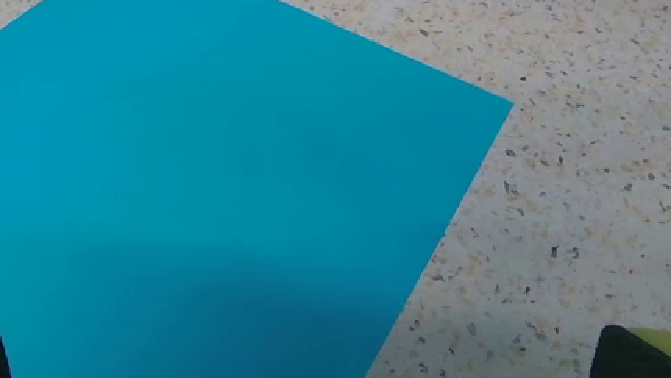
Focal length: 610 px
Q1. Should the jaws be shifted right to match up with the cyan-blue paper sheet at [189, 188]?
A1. No

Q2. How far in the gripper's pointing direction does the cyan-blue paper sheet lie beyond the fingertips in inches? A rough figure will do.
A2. 4 inches

